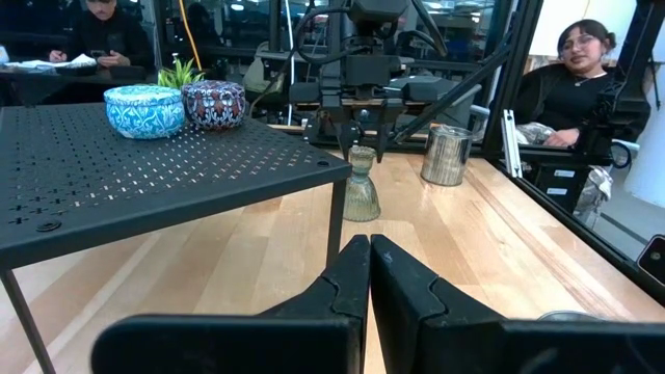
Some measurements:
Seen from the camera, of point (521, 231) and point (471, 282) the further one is point (521, 231).
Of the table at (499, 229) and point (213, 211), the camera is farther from the table at (499, 229).
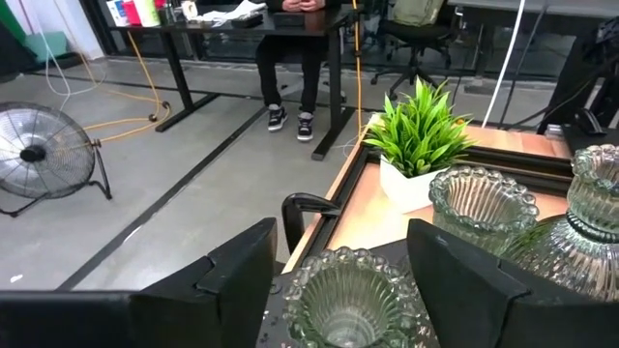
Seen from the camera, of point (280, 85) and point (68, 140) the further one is point (280, 85).
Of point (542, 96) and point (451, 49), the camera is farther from point (451, 49).
